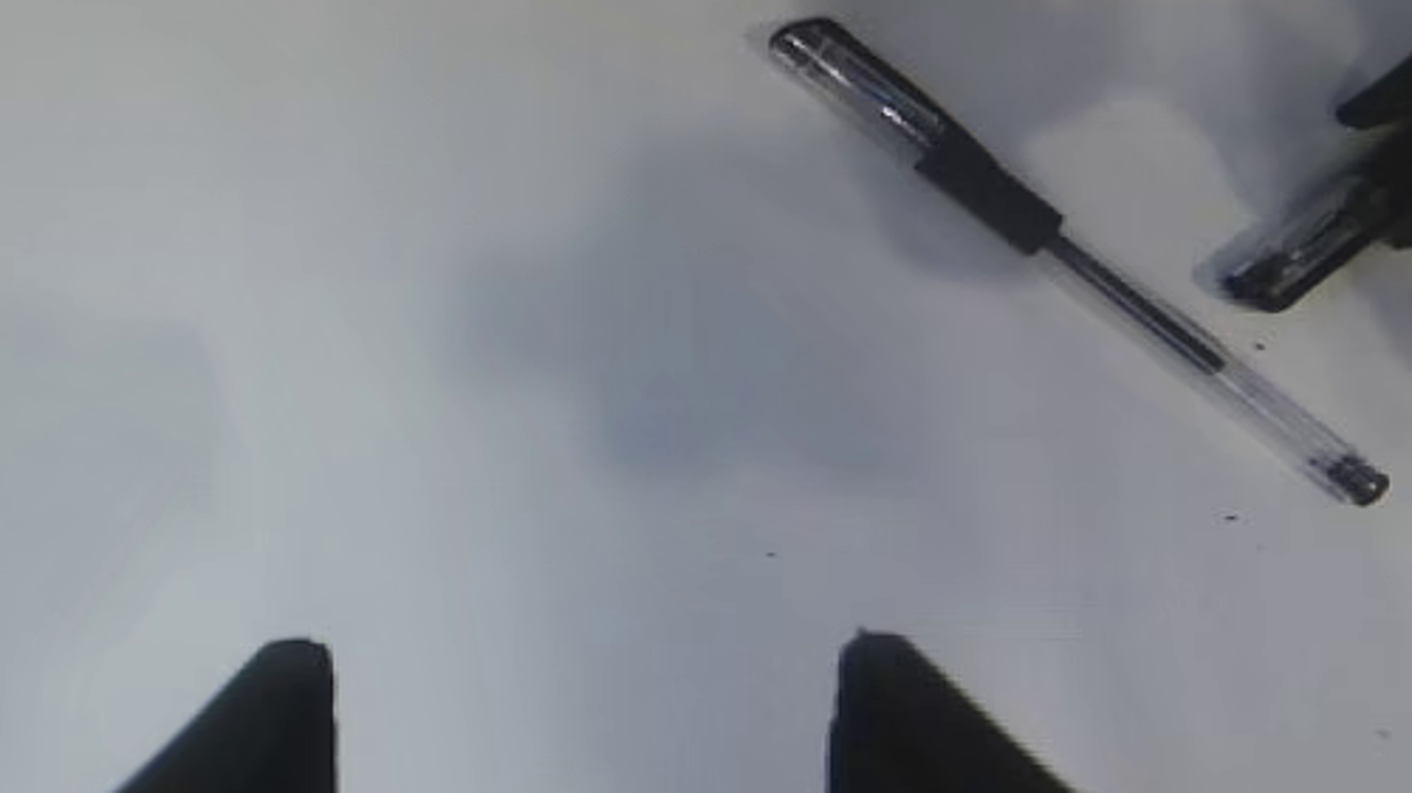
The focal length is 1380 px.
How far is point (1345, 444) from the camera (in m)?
0.284
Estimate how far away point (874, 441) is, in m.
0.276
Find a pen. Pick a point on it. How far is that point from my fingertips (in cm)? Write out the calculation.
Where the fingertips would meet: pixel (582, 737), depth ≈ 12.0 cm
Pen: pixel (817, 49), depth ≈ 28.0 cm
Forward = object depth - fingertip depth = 28.0 - 12.0 = 16.0 cm
Right of the fingertips ≈ 5.0 cm
Down from the fingertips ≈ -9.7 cm
Distance = √(forward² + right² + down²) = √(16.0² + 5.0² + (-9.7)²) = 19.4 cm
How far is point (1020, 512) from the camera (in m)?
0.276
